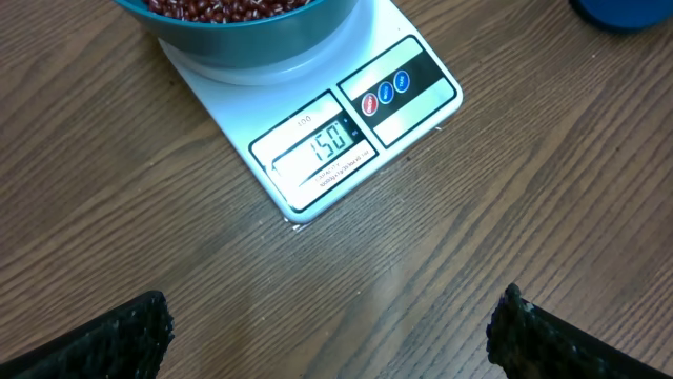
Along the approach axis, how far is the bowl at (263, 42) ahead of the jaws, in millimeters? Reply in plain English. The along-axis distance from the fingertips to the bowl at (263, 42) works out to 113mm.
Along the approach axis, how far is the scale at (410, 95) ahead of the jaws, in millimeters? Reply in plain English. The along-axis distance from the fingertips to the scale at (410, 95) works out to 170mm.
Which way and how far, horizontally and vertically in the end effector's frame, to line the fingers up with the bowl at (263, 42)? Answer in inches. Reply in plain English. In the gripper's own frame, pointing the fingers straight at the bowl at (263, 42) calls for a shift of 1.4in to the left and 2.5in up.
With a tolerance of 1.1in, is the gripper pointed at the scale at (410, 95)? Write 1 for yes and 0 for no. 0
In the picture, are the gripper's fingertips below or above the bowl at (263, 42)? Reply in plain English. In the picture, the gripper's fingertips are below the bowl at (263, 42).
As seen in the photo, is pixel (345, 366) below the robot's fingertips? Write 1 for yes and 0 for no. 1.
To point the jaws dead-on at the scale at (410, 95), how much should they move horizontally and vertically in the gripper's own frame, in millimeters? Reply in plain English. The alignment correction needed for the scale at (410, 95) in gripper coordinates is 51mm to the right and 27mm up.
